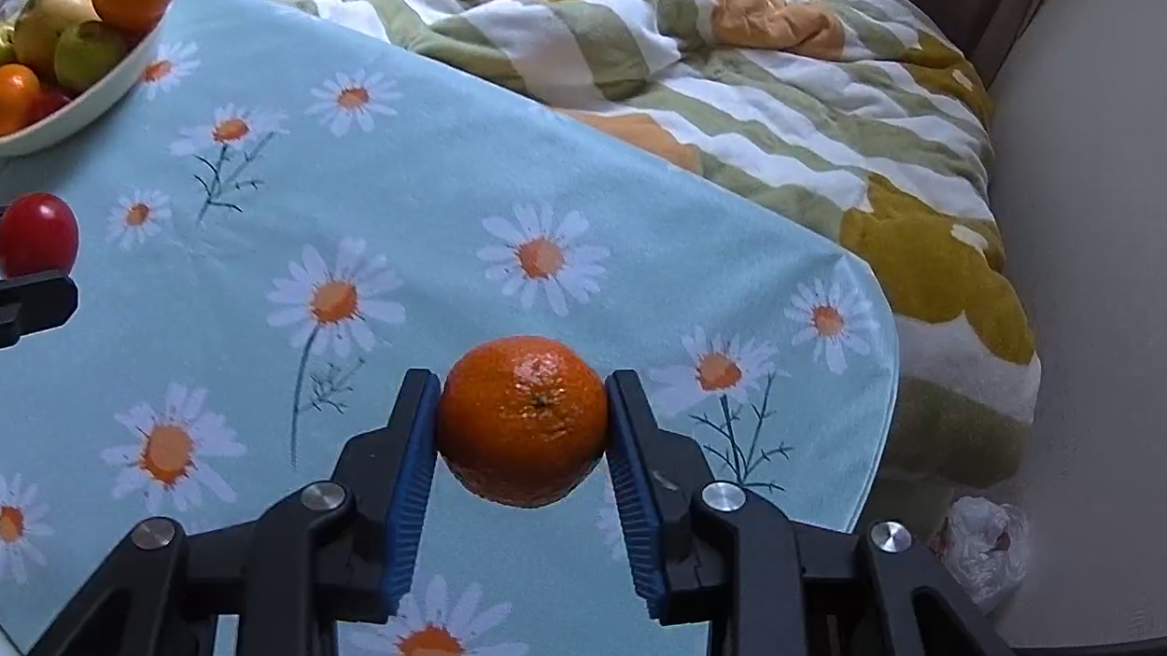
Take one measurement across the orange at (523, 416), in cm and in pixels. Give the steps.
Real size ≈ 3.4 cm
Edge pixels: (502, 502), (543, 338)
Size in the image = √((543 − 502)² + (502 − 338)²) = 169 px
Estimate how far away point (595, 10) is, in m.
0.577
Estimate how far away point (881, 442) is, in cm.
20.1
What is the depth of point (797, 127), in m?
0.615
